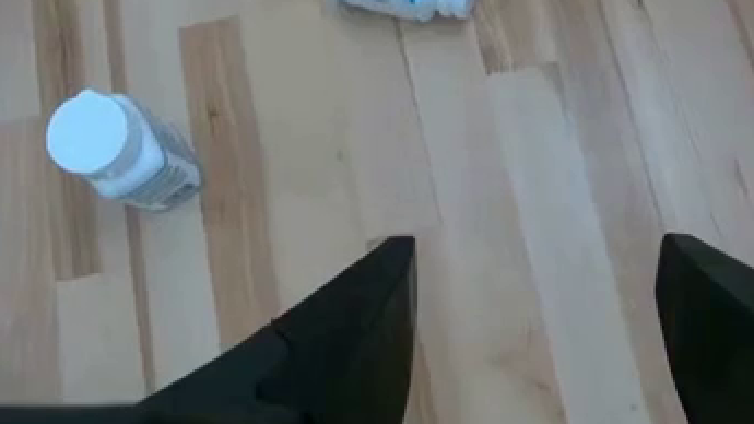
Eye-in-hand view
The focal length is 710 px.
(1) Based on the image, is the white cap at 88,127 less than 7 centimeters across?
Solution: Yes.
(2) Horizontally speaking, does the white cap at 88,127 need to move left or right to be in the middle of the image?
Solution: Right.
